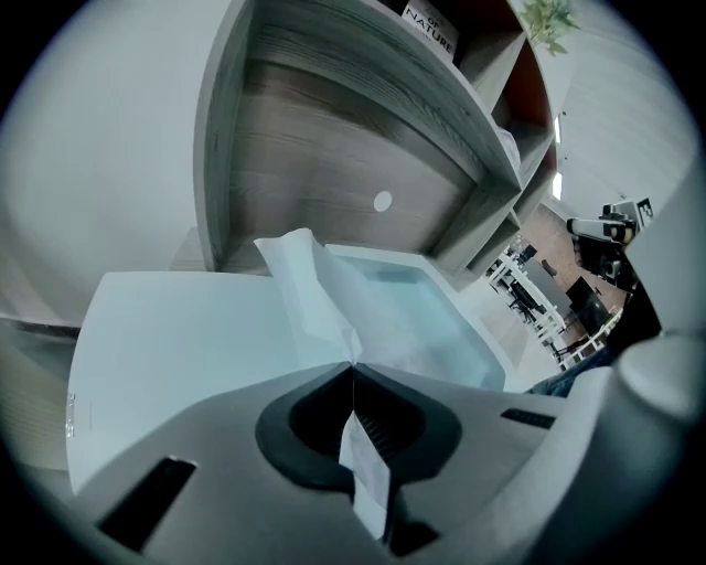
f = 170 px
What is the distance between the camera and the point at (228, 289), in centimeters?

17.3 centimeters

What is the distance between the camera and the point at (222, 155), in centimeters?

14.6 centimeters

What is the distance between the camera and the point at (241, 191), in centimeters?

23.0 centimeters

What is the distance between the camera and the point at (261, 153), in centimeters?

20.3 centimeters

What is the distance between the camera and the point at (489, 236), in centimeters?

40.2 centimeters

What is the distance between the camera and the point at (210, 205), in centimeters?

14.4 centimeters

